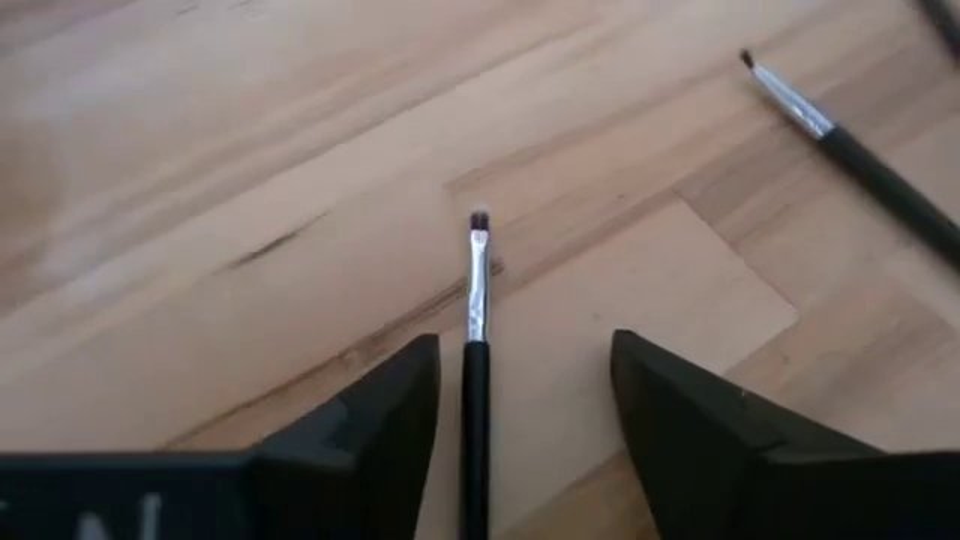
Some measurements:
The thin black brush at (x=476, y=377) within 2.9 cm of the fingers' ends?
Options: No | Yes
Yes
